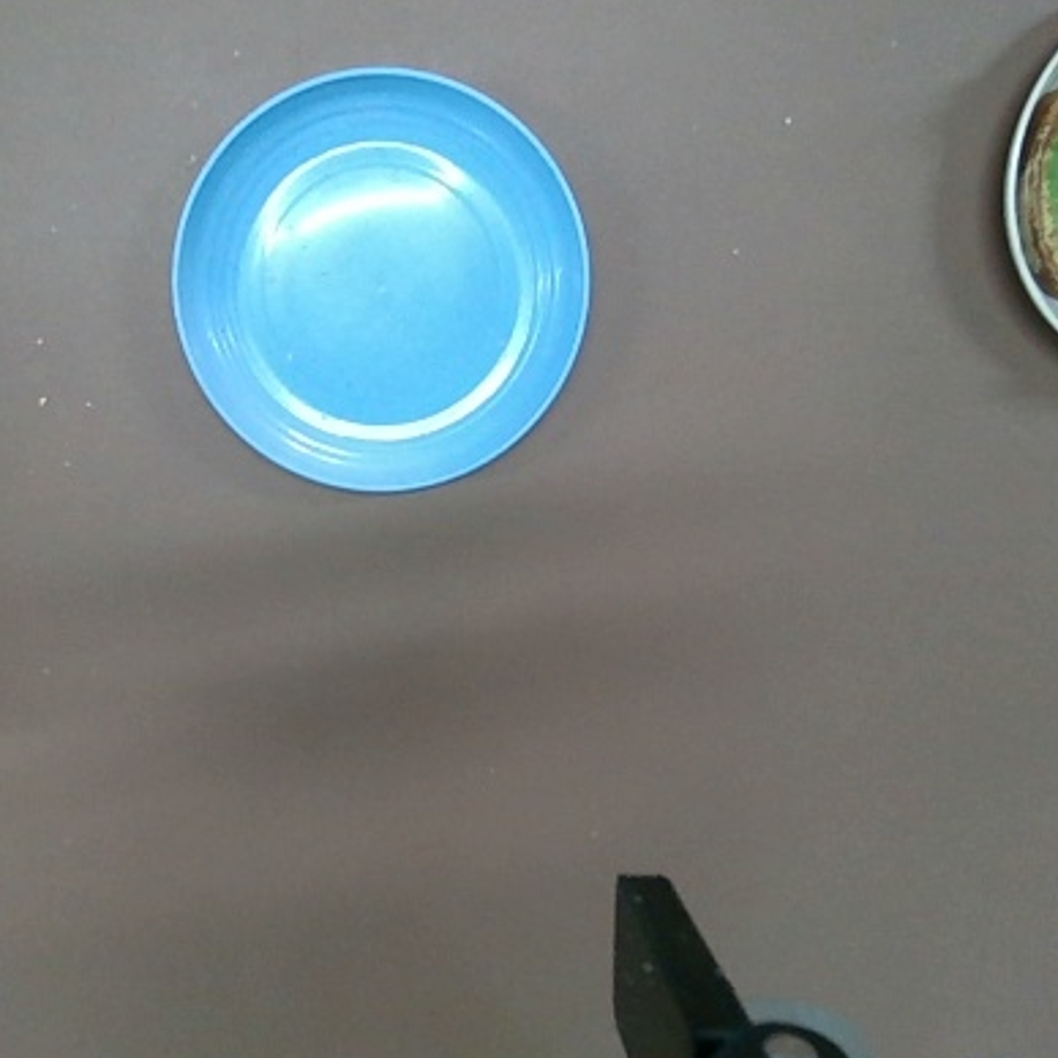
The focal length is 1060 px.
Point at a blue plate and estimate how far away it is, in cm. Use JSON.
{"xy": [380, 265], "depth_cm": 51.6}
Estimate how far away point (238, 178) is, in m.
0.499
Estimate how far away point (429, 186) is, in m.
0.508
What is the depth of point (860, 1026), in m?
0.610
